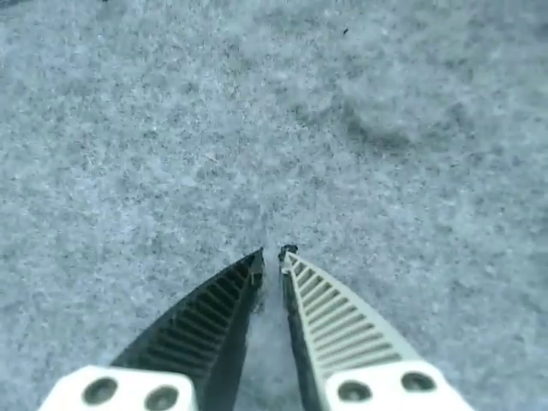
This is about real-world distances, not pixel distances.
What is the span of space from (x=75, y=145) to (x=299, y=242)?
9.6 cm

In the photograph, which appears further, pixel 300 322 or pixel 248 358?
pixel 248 358

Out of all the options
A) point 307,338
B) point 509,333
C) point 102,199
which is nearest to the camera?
point 307,338

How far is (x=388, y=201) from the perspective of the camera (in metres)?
0.131

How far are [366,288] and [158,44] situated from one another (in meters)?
0.118

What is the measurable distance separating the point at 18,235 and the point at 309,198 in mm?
117

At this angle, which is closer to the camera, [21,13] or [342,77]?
[342,77]

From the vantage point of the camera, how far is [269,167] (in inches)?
5.44

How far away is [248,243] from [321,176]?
35mm

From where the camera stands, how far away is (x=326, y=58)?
137mm

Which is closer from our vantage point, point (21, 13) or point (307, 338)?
point (307, 338)

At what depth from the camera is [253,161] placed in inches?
5.48

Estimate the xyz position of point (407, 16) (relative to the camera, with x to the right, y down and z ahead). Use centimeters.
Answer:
(4.6, -6.4, 13.3)

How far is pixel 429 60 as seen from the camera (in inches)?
5.14

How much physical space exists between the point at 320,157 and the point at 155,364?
8.4cm

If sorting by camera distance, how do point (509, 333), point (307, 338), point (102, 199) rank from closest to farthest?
point (307, 338) → point (509, 333) → point (102, 199)

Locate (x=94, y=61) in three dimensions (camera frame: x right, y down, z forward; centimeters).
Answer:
(-7.0, -5.7, 15.3)

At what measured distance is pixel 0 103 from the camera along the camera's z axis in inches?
6.29

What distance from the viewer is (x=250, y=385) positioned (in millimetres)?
134

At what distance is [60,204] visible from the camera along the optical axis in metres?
0.152

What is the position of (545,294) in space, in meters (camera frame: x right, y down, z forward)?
(0.085, 0.028, 0.121)

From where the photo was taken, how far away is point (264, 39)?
141mm
